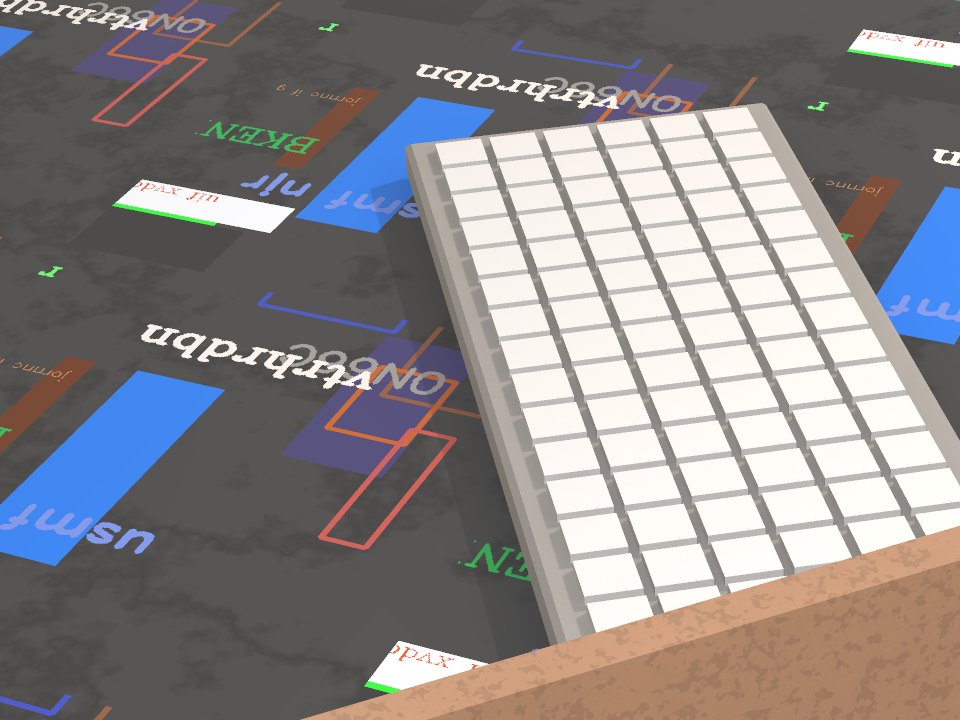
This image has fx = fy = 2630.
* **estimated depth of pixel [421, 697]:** 42 centimeters
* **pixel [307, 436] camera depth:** 79 centimeters
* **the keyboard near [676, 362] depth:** 79 centimeters
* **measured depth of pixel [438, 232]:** 87 centimeters
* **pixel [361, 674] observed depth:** 70 centimeters
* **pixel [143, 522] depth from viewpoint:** 76 centimeters
